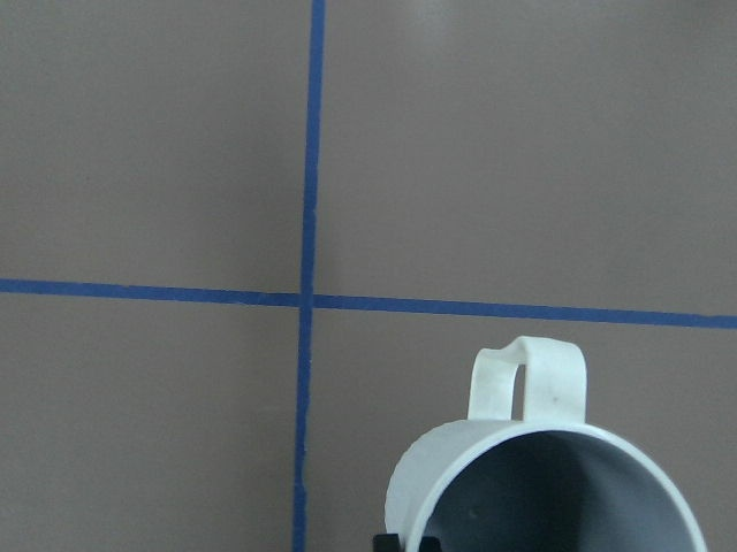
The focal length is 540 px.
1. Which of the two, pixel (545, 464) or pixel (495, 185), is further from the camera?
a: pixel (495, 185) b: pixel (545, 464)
a
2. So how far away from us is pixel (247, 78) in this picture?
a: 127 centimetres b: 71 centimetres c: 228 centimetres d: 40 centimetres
d
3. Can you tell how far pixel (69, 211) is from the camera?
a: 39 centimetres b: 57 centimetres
a
